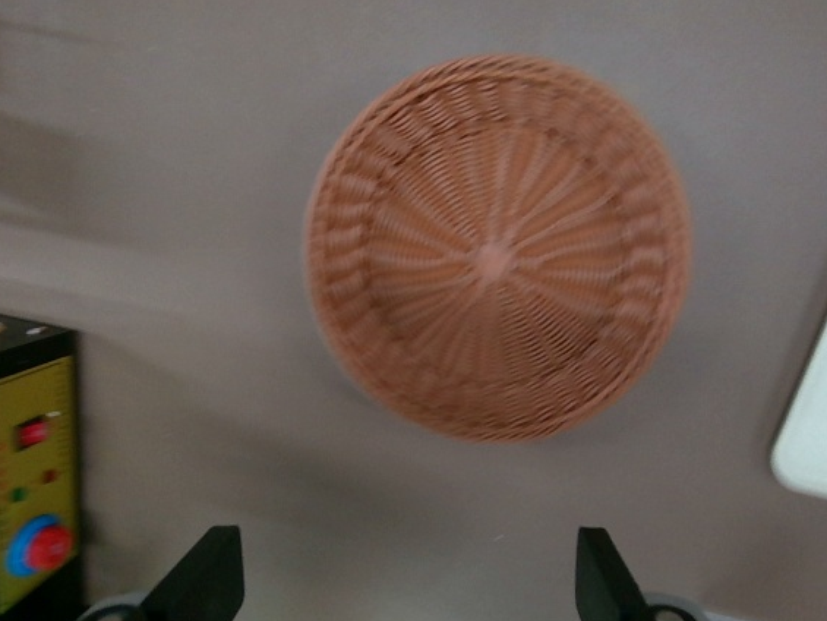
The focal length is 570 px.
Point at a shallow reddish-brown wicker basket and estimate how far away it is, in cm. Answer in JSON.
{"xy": [499, 239], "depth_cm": 47.1}
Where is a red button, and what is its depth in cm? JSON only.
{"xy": [50, 547], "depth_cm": 56.8}
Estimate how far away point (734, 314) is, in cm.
47.4
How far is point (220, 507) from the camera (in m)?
0.592
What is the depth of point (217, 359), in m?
0.546
